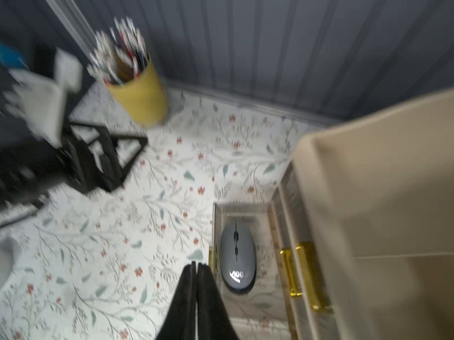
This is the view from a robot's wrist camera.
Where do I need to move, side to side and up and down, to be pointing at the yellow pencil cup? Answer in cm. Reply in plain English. Centering the claw on the yellow pencil cup means moving it 12.6 cm to the left and 3.0 cm up.
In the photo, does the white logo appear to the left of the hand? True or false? False.
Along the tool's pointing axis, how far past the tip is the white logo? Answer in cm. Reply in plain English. Looking down the gripper's axis, the fingertips are behind the white logo by 14.4 cm.
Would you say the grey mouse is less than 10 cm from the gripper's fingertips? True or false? False.
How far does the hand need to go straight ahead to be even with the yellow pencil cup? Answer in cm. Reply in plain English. Projected onto the approach axis, the distance from the fingertips to the yellow pencil cup comes to 36.7 cm.
